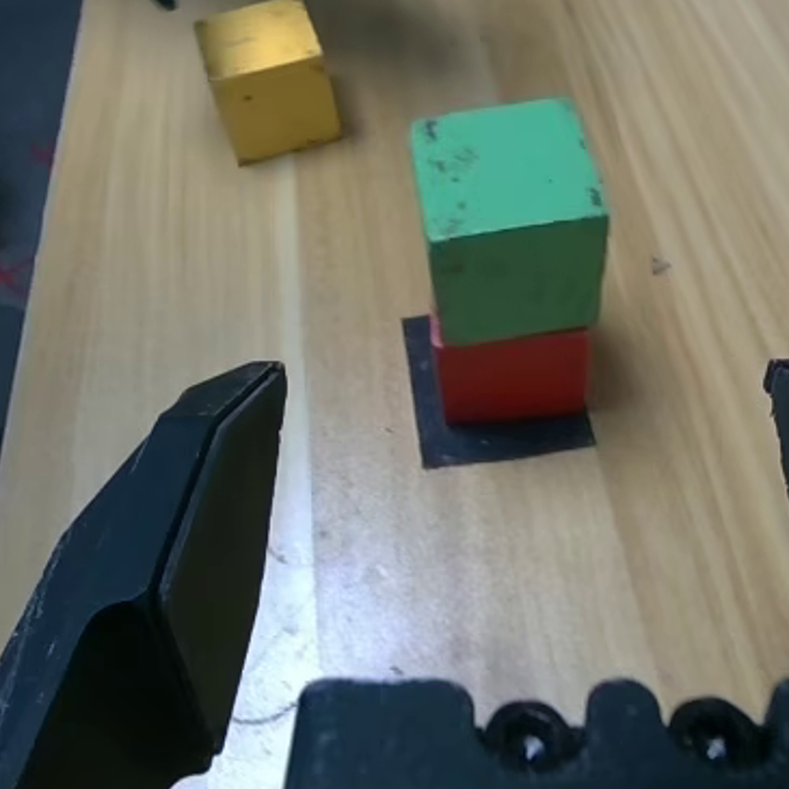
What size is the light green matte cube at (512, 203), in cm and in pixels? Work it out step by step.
Real size ≈ 5.5 cm
Edge pixels: (498, 108), (533, 333)
Size in the image = √((533 - 498)² + (333 - 108)²) = 228 px
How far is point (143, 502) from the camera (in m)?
0.093
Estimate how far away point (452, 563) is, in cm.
22.0
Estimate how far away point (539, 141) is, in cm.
19.7
